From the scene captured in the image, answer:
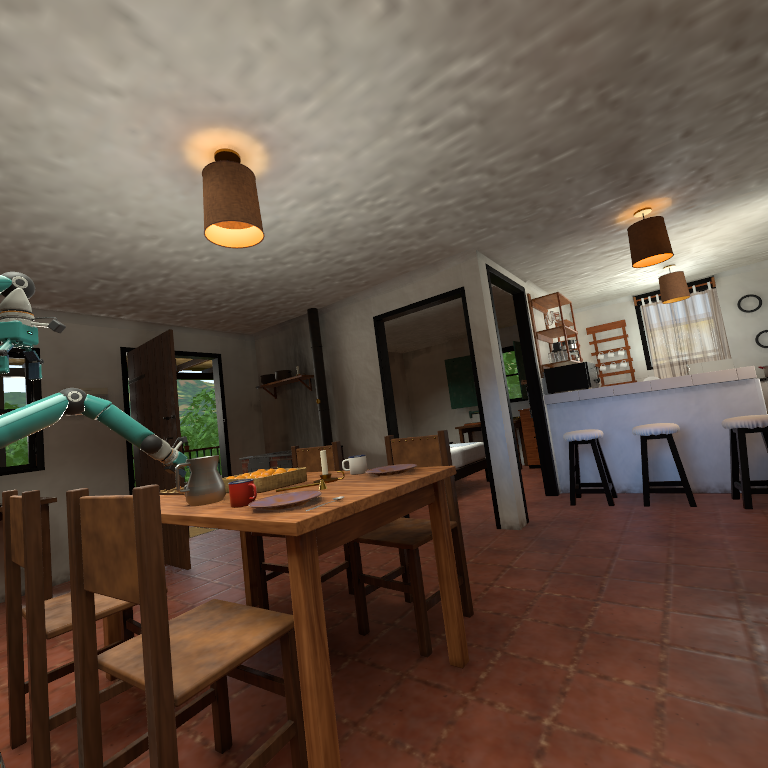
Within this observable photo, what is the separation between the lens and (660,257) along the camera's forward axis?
309.1 cm

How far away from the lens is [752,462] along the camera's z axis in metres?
3.326

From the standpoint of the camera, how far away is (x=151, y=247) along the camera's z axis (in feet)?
8.725

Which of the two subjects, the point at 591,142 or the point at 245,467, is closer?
the point at 591,142

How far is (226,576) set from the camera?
295.5 cm

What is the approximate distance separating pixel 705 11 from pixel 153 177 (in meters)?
2.430

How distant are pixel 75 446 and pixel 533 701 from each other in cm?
395.7

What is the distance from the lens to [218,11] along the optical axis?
1.266m

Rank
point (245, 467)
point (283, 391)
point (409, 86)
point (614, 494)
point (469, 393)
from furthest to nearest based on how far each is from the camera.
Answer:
point (469, 393)
point (283, 391)
point (245, 467)
point (614, 494)
point (409, 86)

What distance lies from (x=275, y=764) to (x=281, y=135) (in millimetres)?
2370

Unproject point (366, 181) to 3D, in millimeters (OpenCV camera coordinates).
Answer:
(-99, -1143, 2244)

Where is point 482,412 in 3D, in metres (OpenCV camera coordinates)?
(0.827, 0.239, 3.339)

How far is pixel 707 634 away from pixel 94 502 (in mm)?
2171

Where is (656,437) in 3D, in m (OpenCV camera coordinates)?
(2.317, 0.455, 3.381)

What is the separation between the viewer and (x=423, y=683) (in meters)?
1.475

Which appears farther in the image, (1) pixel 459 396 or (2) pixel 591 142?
(1) pixel 459 396

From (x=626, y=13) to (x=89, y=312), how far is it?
4.289m

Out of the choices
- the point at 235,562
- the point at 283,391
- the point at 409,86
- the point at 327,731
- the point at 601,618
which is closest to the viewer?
the point at 327,731

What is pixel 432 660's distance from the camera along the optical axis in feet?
5.276

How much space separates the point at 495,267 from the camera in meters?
3.720

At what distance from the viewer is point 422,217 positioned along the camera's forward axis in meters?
2.725

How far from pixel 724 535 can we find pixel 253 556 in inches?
115.65

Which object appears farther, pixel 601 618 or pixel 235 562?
pixel 235 562
